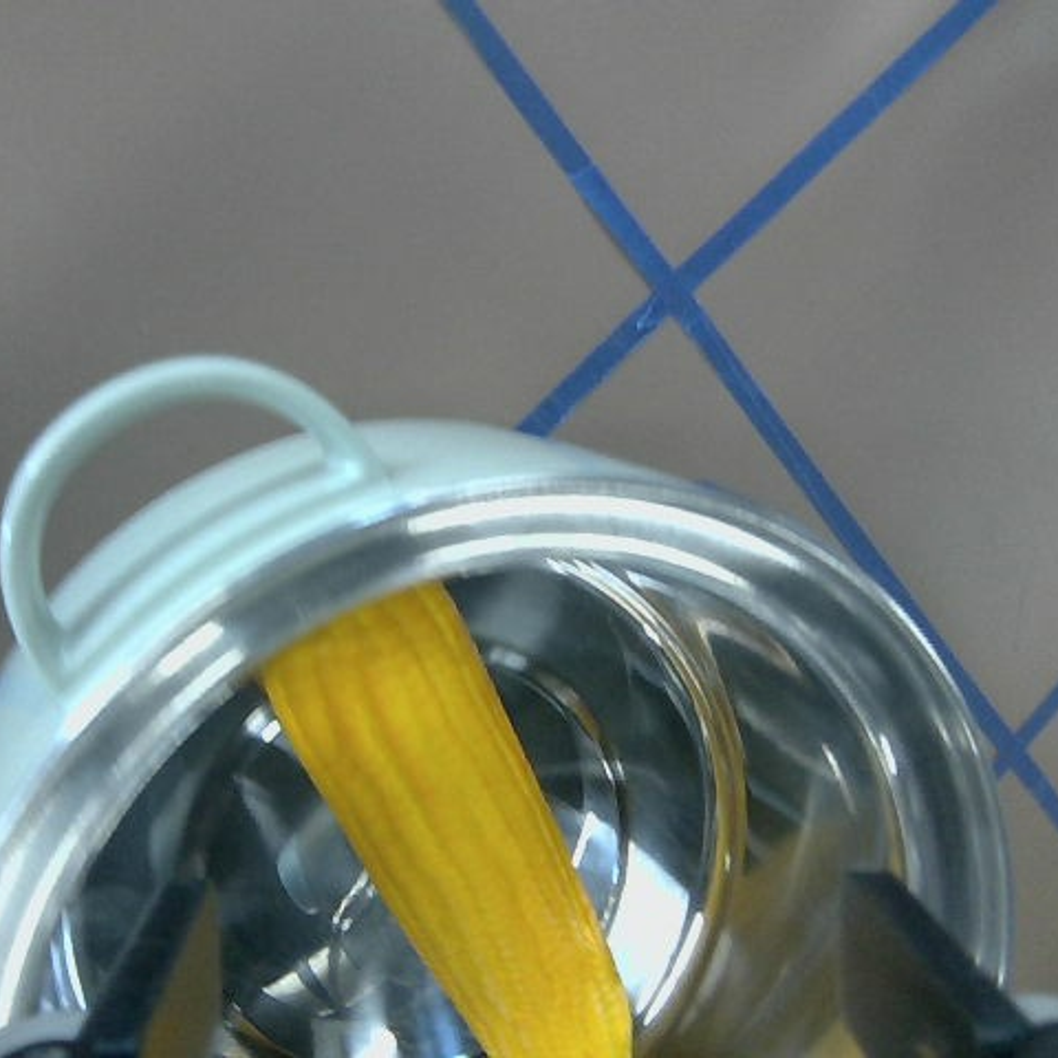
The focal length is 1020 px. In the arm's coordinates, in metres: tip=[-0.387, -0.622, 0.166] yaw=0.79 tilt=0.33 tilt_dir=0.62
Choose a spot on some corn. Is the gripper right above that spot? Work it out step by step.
Corn: pixel (386, 706)
Where the gripper would land: (394, 745)
Gap right in the image: about -0.002 m
Gap up in the image: about 0.009 m
Image right, in the arm's axes = (cos(yaw), sin(yaw)) = (cos(0.79), sin(0.79)) = (0.704, 0.710)
Image up, in the arm's axes = (-sin(yaw), cos(yaw)) = (-0.710, 0.704)
Move = gap right * image right + gap up * image up = -0.002 * (0.704, 0.710) + 0.009 * (-0.710, 0.704) = (-0.008, 0.005) m
New position = tip + move = (-0.387, -0.622) + (-0.008, 0.005) = (-0.395, -0.617) m
Length of the move = sqrt((-0.008)^2 + 0.005^2) = 0.009 m
Lined up (within 0.02 m)? 0.009 < 0.02, so yes
